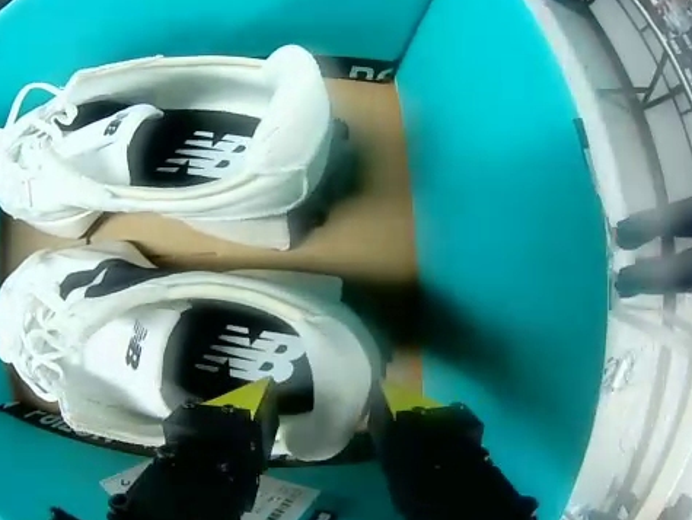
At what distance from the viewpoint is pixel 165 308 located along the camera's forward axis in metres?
0.12

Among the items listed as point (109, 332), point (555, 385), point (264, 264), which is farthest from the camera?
point (264, 264)

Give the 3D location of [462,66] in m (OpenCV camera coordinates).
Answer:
(0.059, -0.095, 0.122)

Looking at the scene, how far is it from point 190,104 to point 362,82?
0.13 metres

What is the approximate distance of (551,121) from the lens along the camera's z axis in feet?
0.26

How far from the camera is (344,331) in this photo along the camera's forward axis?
111mm

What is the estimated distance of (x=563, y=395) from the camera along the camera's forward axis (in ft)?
0.26

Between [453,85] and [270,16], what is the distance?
0.11m

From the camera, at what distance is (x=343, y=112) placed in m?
0.21

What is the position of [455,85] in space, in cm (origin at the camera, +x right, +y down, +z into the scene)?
(5.7, -9.0, 13.3)

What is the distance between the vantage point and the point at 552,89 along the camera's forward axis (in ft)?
0.24

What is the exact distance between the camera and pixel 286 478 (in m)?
0.15

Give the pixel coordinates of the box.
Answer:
(498,206)

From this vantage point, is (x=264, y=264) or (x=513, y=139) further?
(x=264, y=264)

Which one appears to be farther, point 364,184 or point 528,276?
point 364,184

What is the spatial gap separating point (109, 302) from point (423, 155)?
19.1 centimetres

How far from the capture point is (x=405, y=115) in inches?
8.09

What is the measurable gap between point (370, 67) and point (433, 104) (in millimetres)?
70
